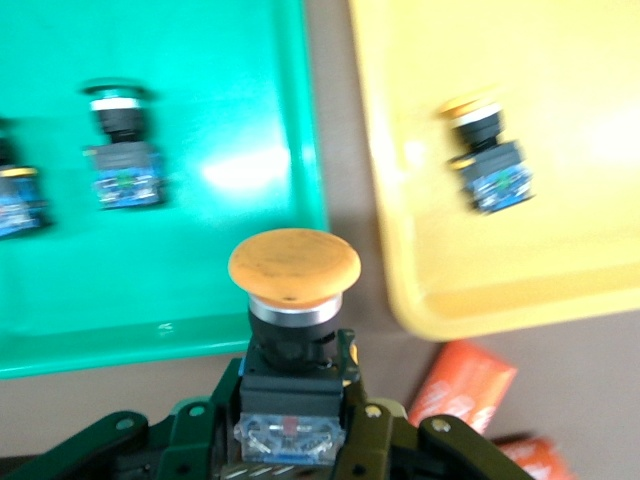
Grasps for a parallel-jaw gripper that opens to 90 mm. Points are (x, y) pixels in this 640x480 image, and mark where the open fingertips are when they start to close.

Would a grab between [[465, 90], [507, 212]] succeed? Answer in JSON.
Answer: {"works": true}

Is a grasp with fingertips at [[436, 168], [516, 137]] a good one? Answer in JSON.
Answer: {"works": true}

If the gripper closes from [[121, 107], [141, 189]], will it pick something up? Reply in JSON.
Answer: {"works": false, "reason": "too_narrow"}

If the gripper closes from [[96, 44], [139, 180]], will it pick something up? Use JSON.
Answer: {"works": false, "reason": "finger_hits_object"}

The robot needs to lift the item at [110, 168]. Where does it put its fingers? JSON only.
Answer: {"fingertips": [[125, 80], [138, 216]]}

